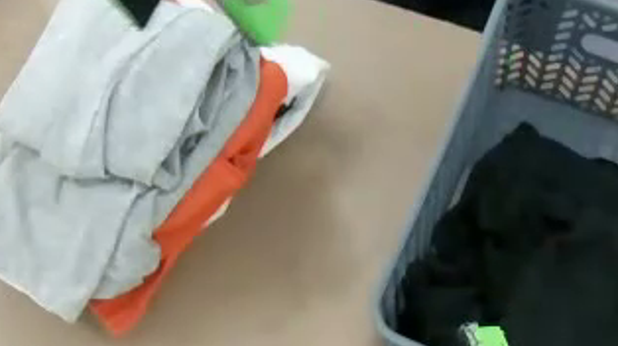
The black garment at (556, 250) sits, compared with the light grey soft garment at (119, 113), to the right in the photo.
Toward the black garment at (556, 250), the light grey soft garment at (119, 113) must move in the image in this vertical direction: down.
